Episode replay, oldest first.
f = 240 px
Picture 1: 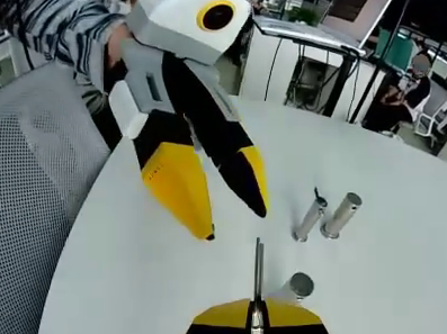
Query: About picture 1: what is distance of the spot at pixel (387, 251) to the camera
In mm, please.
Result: Roughly 253 mm
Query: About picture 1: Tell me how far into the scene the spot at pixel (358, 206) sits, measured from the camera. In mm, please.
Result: Roughly 220 mm
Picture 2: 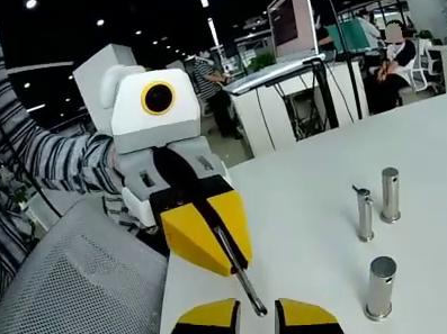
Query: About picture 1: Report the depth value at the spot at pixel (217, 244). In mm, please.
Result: Roughly 235 mm
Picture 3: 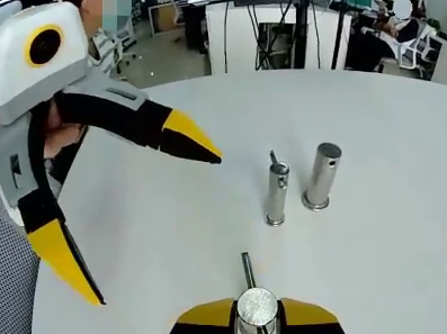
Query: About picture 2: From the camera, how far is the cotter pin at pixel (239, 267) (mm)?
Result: Roughly 110 mm
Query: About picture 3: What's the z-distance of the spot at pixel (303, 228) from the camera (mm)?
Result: Roughly 194 mm
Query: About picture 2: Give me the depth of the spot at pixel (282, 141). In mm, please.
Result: Roughly 2129 mm
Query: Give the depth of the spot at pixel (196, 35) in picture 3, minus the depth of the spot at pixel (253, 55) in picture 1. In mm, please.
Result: 1254 mm
